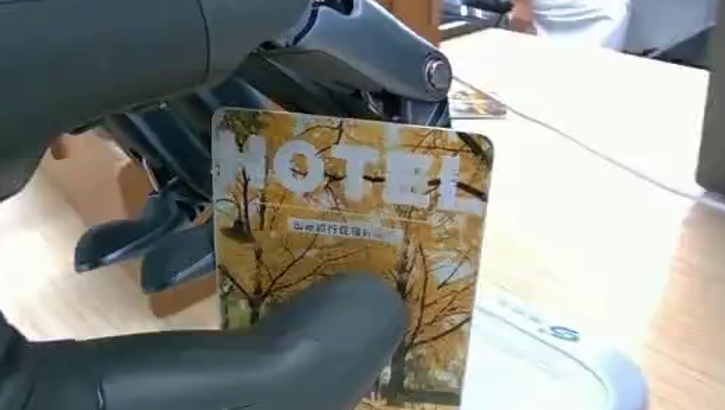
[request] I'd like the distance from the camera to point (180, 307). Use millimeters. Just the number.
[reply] 250
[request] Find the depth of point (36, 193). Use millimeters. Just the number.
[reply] 343
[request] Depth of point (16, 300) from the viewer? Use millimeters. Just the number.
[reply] 262
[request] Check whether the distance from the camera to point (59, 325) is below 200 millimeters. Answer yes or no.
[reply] No
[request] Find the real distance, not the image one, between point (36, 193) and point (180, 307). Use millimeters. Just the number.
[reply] 149
